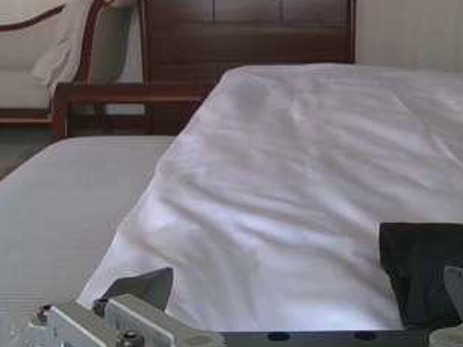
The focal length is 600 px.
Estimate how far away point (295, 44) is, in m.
3.214
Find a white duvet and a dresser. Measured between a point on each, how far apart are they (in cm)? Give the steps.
White duvet: pixel (264, 206), depth: about 65.5 cm
Dresser: pixel (203, 29), depth: about 319.7 cm
Difference in the image plane: about 78.1 cm
Depth difference = 319.7 - 65.5 = 254.2 cm
Straight-line distance = sqrt(difference in the image plane^2 + depth difference^2) = sqrt(78.1^2 + 254.2^2) = 265.9 cm
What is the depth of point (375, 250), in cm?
54.8
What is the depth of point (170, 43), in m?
3.211
